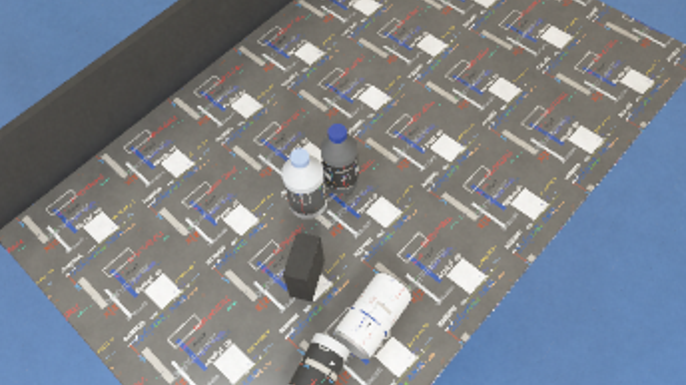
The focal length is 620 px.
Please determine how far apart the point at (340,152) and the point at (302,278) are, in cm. 21.6cm
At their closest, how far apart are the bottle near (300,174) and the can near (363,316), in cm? 15.9cm
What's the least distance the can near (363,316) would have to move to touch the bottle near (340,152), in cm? 17.6cm
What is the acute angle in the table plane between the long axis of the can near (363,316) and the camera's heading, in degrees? 41°
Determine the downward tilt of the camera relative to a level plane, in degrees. 60°
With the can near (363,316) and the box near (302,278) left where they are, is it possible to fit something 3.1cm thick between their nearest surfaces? Yes
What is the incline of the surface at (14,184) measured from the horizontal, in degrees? 90°
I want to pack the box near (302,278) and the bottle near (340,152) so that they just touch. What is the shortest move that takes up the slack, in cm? 13.1cm
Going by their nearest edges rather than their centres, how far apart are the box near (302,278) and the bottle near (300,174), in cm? 7.0cm
